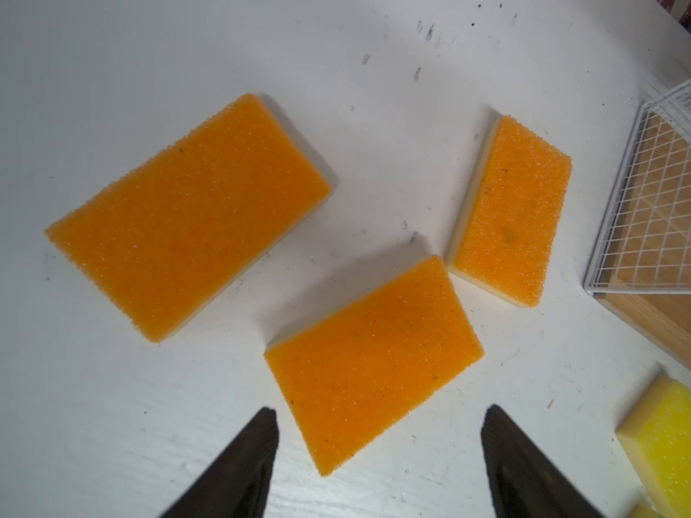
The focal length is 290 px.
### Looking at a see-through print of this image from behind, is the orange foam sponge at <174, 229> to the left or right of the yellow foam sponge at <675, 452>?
right

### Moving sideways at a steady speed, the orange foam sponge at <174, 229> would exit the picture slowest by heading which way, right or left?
right

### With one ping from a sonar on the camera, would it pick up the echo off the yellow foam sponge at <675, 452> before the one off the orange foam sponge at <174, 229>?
no

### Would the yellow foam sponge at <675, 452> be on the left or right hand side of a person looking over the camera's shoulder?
right

